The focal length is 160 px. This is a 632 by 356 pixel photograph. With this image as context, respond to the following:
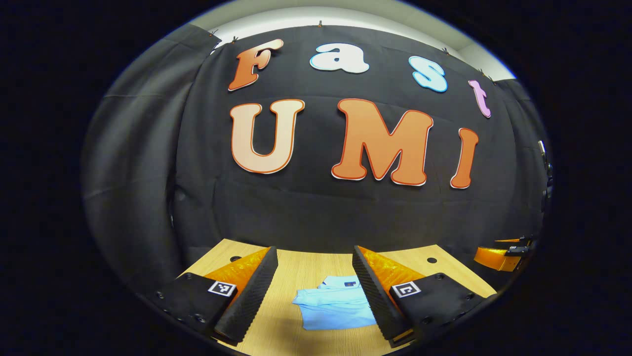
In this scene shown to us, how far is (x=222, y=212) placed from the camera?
575 mm

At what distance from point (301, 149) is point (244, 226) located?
419 millimetres

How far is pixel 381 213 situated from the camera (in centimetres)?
56.3

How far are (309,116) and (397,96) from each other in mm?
347

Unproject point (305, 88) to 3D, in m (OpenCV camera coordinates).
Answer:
(-0.039, -0.387, 0.492)

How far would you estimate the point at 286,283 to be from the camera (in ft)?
1.37

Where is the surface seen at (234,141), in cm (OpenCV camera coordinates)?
(-32.2, -17.9, 54.9)

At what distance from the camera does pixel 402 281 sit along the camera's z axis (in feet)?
0.24

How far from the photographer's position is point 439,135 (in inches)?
18.30

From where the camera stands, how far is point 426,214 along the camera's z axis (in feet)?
1.79

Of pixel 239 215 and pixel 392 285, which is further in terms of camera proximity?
pixel 239 215

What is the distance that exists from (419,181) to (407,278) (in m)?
0.55

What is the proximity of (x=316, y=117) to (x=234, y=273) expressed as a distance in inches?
21.19

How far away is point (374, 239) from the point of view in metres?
0.58

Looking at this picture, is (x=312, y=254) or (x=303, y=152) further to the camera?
(x=312, y=254)

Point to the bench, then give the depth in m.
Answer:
(306, 269), 0.504 m

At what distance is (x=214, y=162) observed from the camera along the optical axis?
0.57 m
